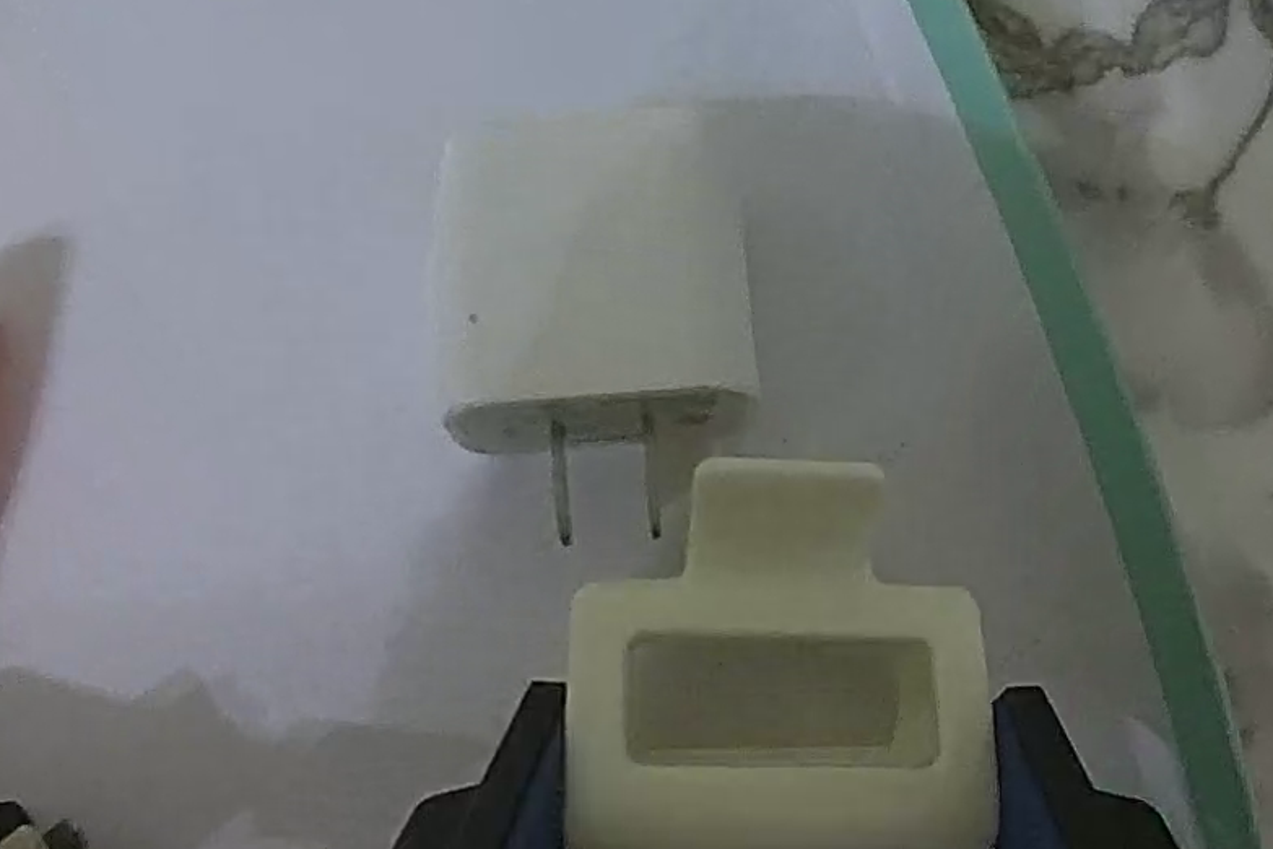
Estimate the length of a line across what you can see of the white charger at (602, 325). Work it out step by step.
Physical size ~ 4.1 cm
Edges: (438, 340), (749, 312)
Size in the image = sqrt((749 - 438)**2 + (340 - 312)**2) = 312 px
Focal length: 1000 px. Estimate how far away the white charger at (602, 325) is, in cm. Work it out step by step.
Distance = focal length * physical size / size in the image = 1000 * 4.1 / 312 = 13.1 cm
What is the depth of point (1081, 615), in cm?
14.8
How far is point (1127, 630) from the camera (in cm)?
14.8
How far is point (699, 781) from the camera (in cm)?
10.8
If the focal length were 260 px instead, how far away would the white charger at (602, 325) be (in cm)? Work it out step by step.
Distance = focal length * physical size / size in the image = 260 * 4.1 / 312 = 3.4 cm
